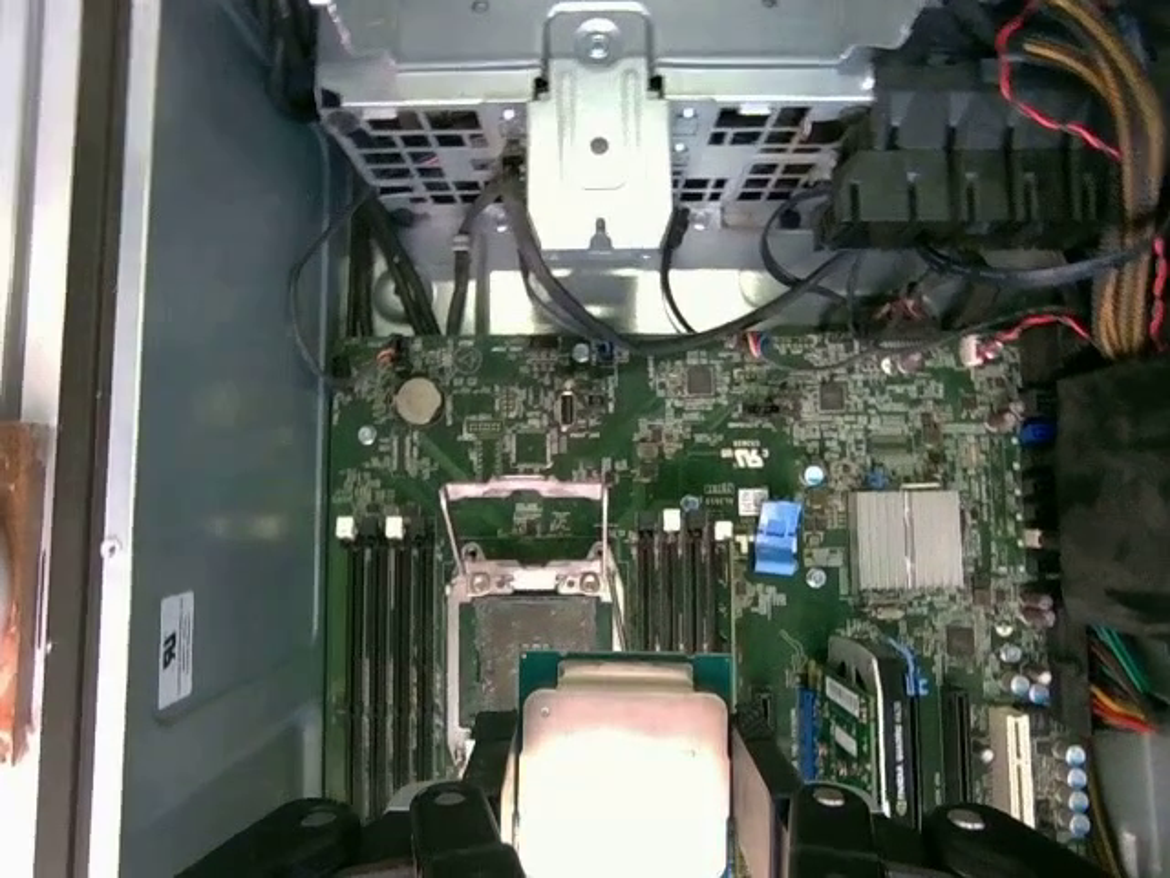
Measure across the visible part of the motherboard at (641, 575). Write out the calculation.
Real size ≈ 30.4 cm
Edge pixels: (328, 563), (1037, 592)
Apparent size = √((1037 - 328)² + (592 - 563)²) = 710 px
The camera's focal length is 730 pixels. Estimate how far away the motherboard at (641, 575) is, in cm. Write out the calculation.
Distance from the camera = focal length · real size / apparent size = 730 · 30.4 / 710 = 31.3 cm
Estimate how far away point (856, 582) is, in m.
0.305
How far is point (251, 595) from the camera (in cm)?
24.9
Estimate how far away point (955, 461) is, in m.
0.315
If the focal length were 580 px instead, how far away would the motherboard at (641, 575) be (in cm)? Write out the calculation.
Distance from the camera = focal length · real size / apparent size = 580 · 30.4 / 710 = 24.8 cm
